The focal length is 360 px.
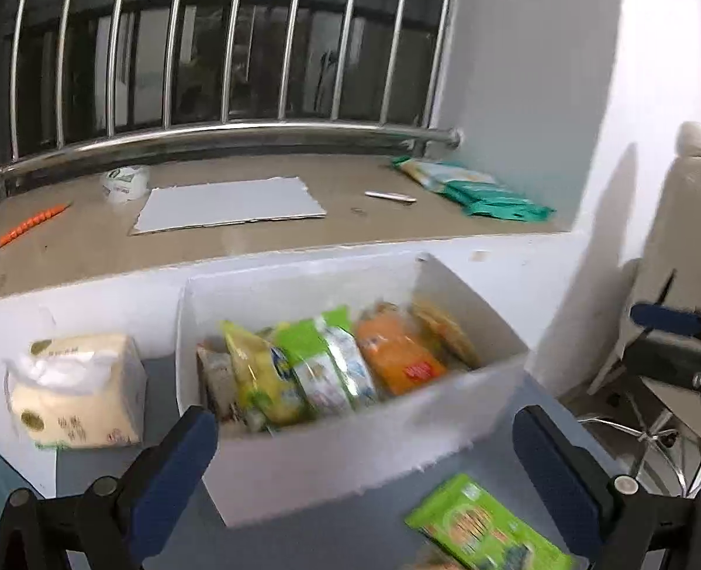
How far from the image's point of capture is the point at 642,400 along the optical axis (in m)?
1.065

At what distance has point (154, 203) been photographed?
499 millimetres

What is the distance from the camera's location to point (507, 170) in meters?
0.770

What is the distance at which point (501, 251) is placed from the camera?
22.11 inches

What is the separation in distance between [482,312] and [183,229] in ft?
1.226

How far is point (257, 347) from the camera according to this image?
27.5 cm

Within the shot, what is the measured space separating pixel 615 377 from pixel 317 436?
5.398 ft

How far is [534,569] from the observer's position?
7.65 inches

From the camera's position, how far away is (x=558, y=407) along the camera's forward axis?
0.379 m

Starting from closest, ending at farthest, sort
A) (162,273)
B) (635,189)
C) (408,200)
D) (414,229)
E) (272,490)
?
1. (272,490)
2. (162,273)
3. (414,229)
4. (408,200)
5. (635,189)

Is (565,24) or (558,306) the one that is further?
(558,306)

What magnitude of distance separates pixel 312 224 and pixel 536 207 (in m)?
0.470

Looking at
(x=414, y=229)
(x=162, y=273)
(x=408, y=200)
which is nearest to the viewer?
(x=162, y=273)

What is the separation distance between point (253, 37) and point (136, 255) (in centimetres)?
57.6

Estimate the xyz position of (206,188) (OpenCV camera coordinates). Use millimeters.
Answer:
(-248, -168, 571)

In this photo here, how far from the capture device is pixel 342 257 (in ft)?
1.384

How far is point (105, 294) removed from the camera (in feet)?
1.064

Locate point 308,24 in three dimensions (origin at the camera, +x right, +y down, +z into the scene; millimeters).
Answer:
(-101, -591, 658)

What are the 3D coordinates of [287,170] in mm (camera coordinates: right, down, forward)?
(-132, -237, 713)

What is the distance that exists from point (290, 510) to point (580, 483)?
255 mm

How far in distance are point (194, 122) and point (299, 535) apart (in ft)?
2.552

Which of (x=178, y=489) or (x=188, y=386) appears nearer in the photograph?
(x=178, y=489)
